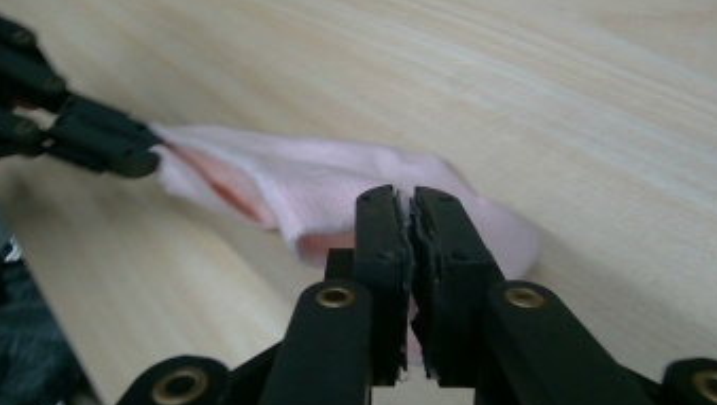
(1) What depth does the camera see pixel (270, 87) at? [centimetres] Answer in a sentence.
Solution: The distance from the camera to pixel (270, 87) is 22.9 centimeters.
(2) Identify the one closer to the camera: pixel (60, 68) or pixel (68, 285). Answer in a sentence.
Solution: Of pixel (60, 68) and pixel (68, 285), the lower depth value goes to pixel (68, 285).
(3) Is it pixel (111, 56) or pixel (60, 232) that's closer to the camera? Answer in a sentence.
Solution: Of pixel (111, 56) and pixel (60, 232), the shallower in depth is pixel (60, 232).
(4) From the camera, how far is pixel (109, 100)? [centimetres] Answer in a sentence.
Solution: The distance from the camera to pixel (109, 100) is 27.9 centimeters.
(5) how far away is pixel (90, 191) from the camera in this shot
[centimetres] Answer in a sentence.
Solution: In this image, the depth of pixel (90, 191) is roughly 25.2 centimeters.
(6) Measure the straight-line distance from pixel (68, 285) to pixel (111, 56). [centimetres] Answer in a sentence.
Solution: The straight-line distance between pixel (68, 285) and pixel (111, 56) is 15.3 centimeters.
